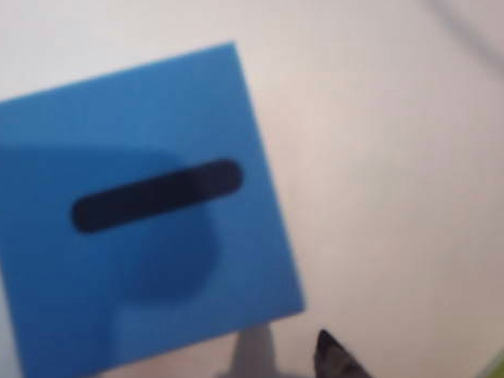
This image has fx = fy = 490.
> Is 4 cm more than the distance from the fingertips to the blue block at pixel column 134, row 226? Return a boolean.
True
